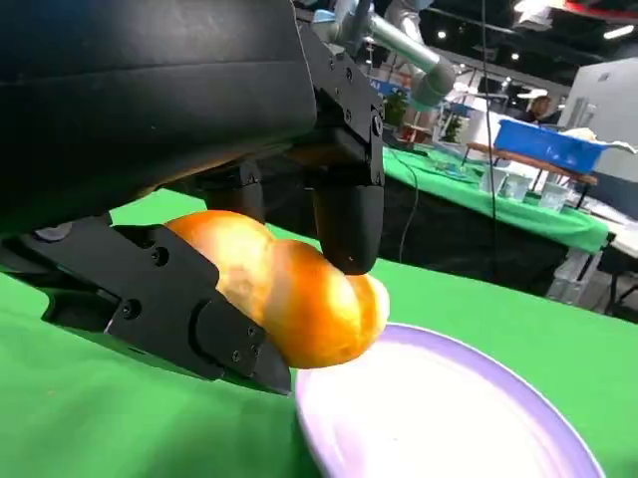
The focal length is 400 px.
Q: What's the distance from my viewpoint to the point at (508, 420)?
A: approximately 285 millimeters
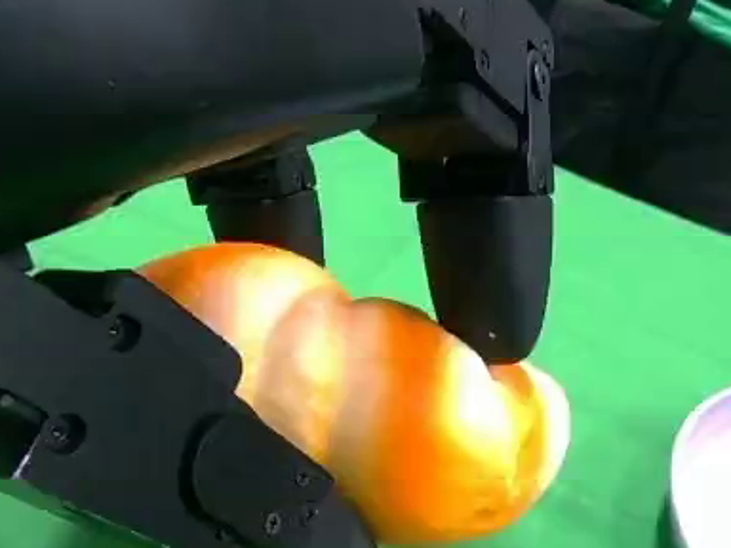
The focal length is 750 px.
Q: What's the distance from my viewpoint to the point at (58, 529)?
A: approximately 195 millimeters
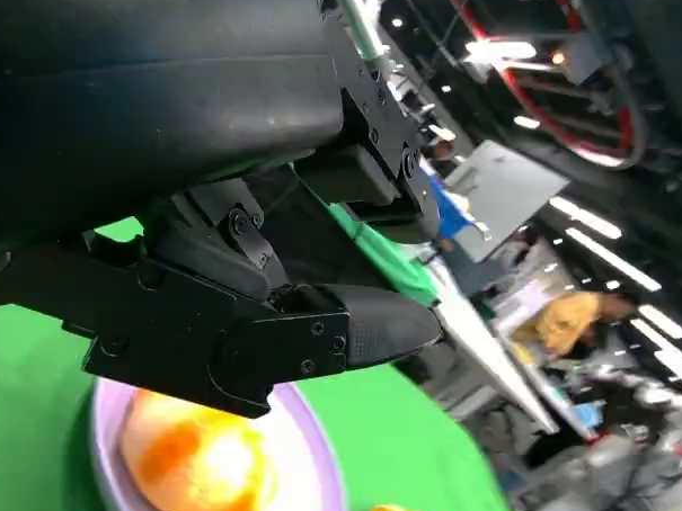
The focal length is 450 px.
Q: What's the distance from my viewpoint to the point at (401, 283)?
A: approximately 1021 millimeters
